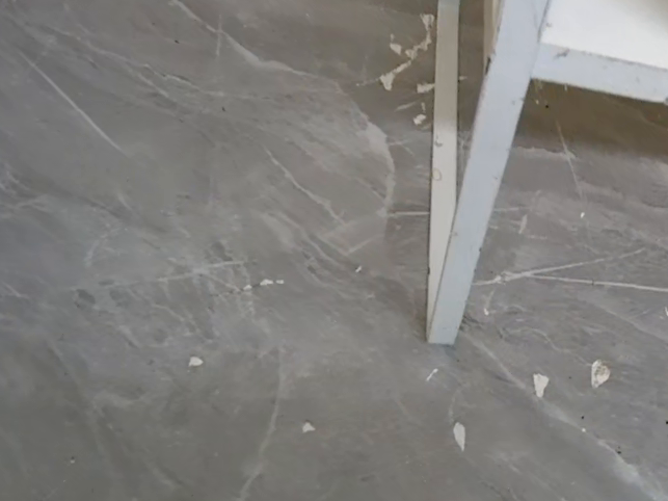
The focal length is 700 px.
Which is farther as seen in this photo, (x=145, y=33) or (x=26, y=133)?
(x=145, y=33)

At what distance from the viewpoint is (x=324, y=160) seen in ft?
1.197

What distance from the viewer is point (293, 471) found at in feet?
0.939

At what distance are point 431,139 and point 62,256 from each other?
0.164 m

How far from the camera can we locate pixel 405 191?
1.168ft

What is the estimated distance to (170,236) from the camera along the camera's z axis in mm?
342

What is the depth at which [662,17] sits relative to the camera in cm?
18.6

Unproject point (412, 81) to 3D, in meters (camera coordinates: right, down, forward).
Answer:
(0.045, -0.083, 0.394)

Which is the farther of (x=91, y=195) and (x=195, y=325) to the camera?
(x=91, y=195)

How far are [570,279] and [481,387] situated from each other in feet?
0.239

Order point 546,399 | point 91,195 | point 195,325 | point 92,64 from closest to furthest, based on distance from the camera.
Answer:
point 546,399, point 195,325, point 91,195, point 92,64

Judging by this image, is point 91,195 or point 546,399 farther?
point 91,195

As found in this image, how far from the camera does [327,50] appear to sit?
0.402 meters

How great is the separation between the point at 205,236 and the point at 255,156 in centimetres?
4.5

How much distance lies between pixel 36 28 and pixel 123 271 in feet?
0.416

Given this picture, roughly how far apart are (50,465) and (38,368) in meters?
0.036

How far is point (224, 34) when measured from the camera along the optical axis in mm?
403

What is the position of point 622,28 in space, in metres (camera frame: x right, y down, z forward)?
(0.076, -0.057, 0.183)

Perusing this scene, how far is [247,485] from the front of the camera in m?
0.284

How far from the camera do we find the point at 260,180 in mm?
358

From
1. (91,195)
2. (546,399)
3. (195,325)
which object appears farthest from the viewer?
(91,195)

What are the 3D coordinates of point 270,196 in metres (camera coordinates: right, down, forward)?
(-0.023, -0.021, 0.353)
